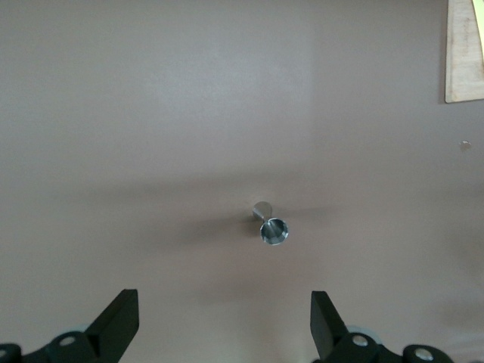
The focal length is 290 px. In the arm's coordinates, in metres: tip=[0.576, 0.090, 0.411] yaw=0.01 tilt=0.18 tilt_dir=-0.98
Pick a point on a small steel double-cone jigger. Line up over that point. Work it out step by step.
Small steel double-cone jigger: pixel (270, 225)
Going straight down, the gripper lands at: (217, 167)
Gap right in the image ≈ 0.086 m
Gap up in the image ≈ -0.089 m
Image right, in the arm's axes = (cos(yaw), sin(yaw)) = (cos(0.01), sin(0.01)) = (1.000, 0.010)
Image up, in the arm's axes = (-sin(yaw), cos(yaw)) = (-0.010, 1.000)
Move = gap right * image right + gap up * image up = 0.086 * (1.000, 0.010) + (-0.089) * (-0.010, 1.000) = (0.087, -0.088) m
Goal = tip + move = (0.576, 0.090) + (0.087, -0.088) = (0.663, 0.002) m
Distance to move = sqrt(0.087^2 + (-0.088)^2) = 0.124 m
Already lined up (within 0.02 m)? 0.124 >= 0.02, so no
